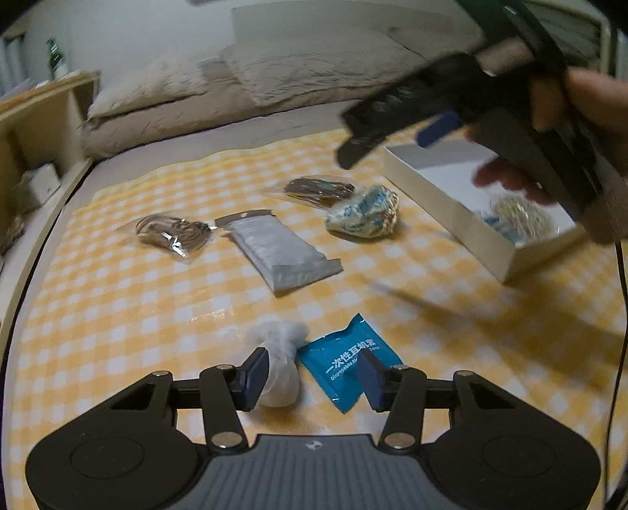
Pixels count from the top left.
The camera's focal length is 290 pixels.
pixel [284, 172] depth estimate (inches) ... 19
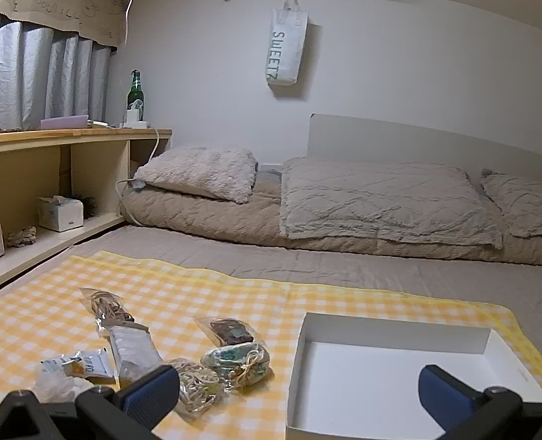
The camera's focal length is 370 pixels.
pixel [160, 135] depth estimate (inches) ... 55
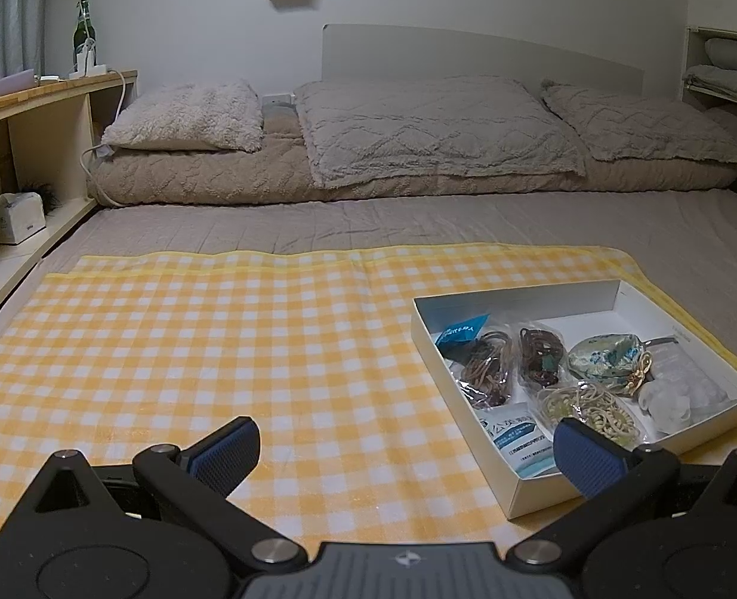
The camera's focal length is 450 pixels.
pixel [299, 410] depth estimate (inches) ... 17
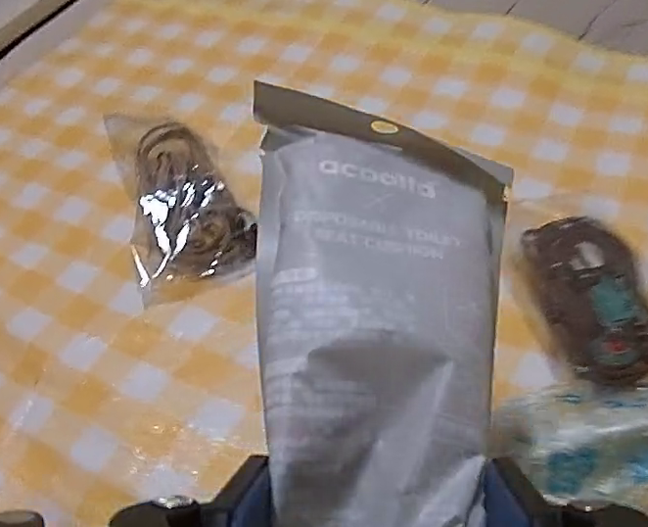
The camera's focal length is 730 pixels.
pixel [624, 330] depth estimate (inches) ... 12
